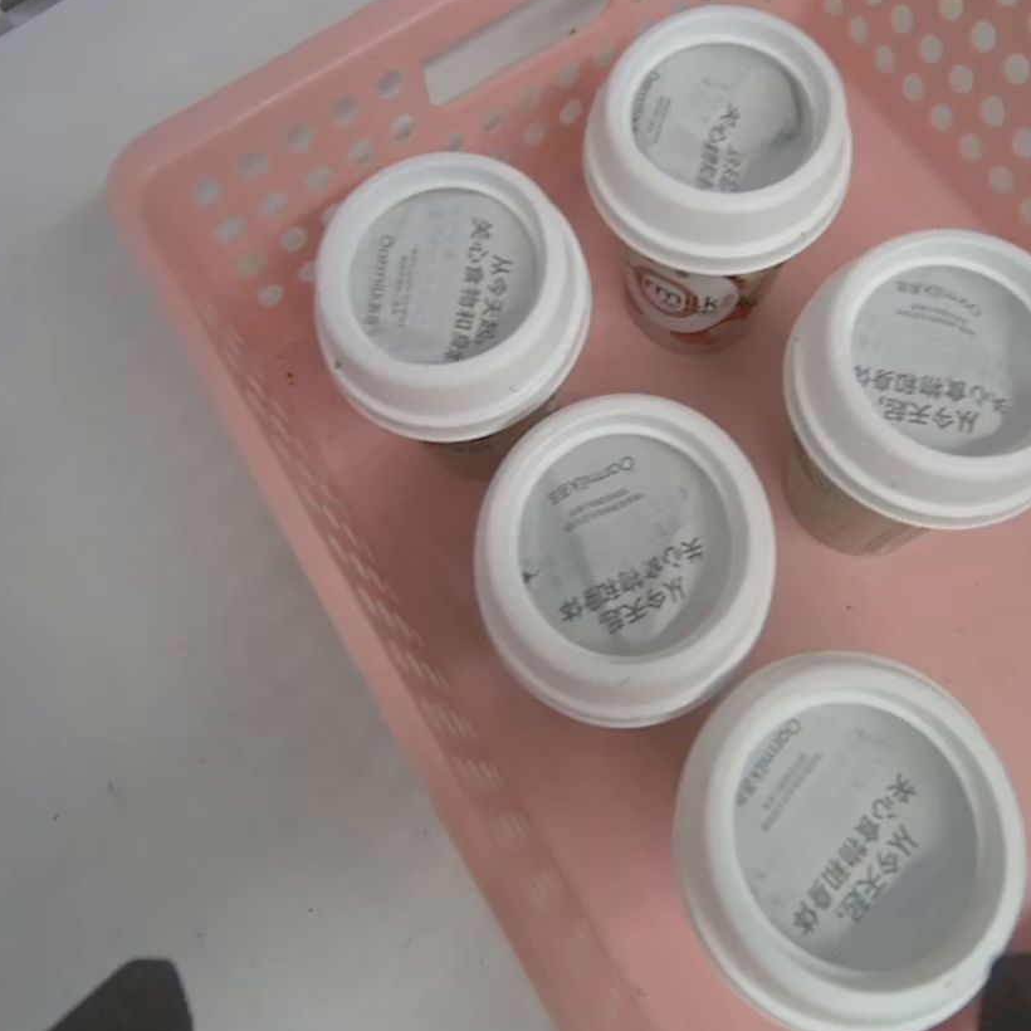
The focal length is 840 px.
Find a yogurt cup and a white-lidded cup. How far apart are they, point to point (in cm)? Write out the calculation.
Yogurt cup: pixel (716, 127), depth ≈ 23.6 cm
White-lidded cup: pixel (624, 526), depth ≈ 20.2 cm
Gap across the image ≈ 10.7 cm
Depth gap = 23.6 − 20.2 = 3.4 cm
Distance = √(gap across the image² + depth gap²) = √(10.7² + 3.4²) = 11.2 cm
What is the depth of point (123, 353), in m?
0.304
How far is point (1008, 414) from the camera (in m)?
0.207
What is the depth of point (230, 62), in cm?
34.4
